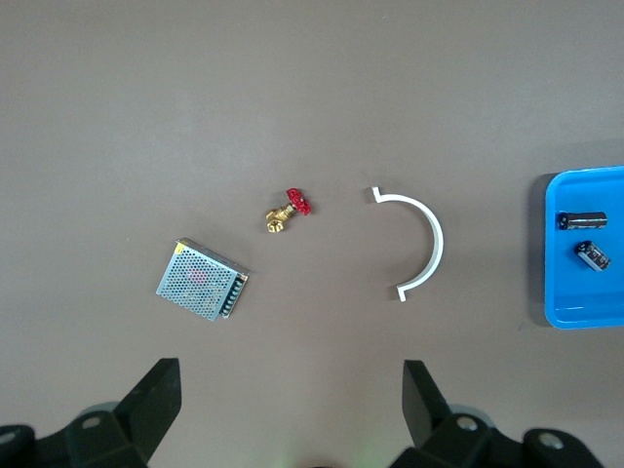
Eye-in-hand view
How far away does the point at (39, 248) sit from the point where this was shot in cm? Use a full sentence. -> The depth at the point at (39, 248) is 66.5 cm.
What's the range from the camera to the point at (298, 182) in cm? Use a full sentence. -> The depth of the point at (298, 182) is 63.4 cm.
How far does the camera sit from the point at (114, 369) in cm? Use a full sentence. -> Along the camera's viewing axis, the point at (114, 369) is 69.9 cm out.
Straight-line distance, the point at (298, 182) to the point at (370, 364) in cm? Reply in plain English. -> Straight-line distance, the point at (298, 182) to the point at (370, 364): 34.9 cm.
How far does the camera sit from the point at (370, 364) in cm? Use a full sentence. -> In this image, the depth of the point at (370, 364) is roughly 68.2 cm.
